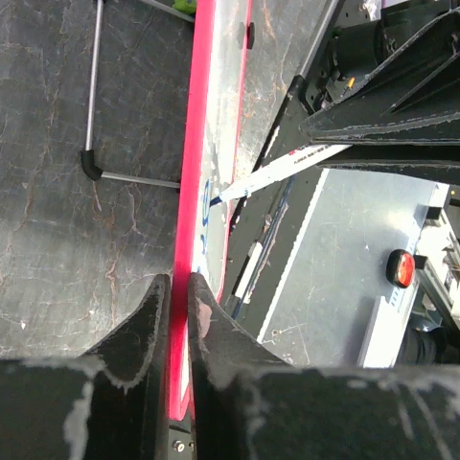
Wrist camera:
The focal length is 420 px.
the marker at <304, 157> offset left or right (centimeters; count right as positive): 5.9
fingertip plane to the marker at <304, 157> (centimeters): 7.0
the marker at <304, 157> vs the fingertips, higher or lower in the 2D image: higher
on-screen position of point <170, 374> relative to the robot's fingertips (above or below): below
